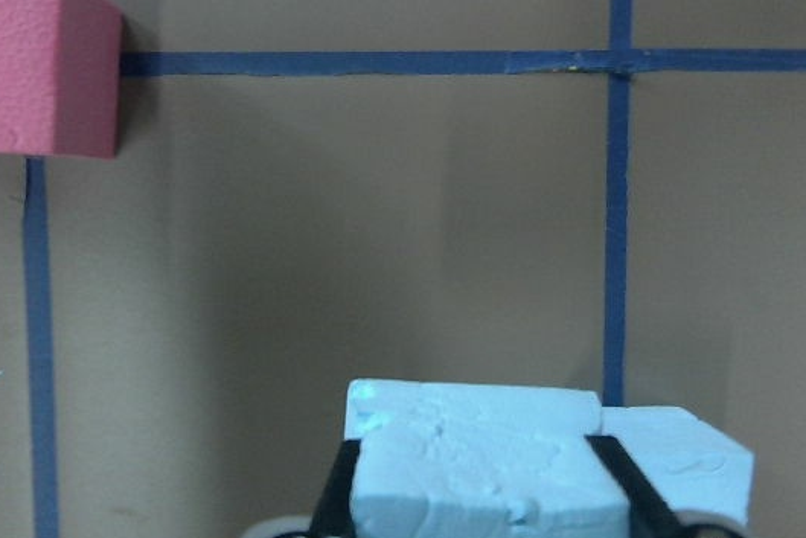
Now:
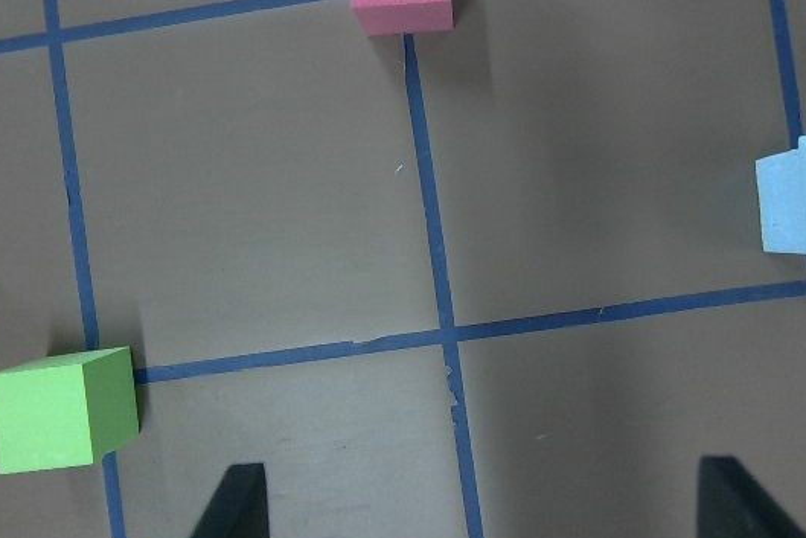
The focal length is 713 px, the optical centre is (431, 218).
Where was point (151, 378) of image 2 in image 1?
out of view
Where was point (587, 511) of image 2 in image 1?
out of view
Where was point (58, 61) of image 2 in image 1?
out of view
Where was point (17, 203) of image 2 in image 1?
out of view
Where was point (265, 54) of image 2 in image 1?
out of view
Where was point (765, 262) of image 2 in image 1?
out of view
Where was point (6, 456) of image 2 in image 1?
out of view
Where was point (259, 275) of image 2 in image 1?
out of view
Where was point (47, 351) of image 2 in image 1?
out of view
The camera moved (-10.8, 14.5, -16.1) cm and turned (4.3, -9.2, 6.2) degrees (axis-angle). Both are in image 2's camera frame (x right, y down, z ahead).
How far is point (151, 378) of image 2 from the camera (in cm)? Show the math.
Same point in image 1: out of view, so can't triangulate
Estimated depth ≈ 49.3 cm
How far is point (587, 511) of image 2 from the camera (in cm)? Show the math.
Same point in image 1: out of view, so can't triangulate
Estimated depth ≈ 47.9 cm
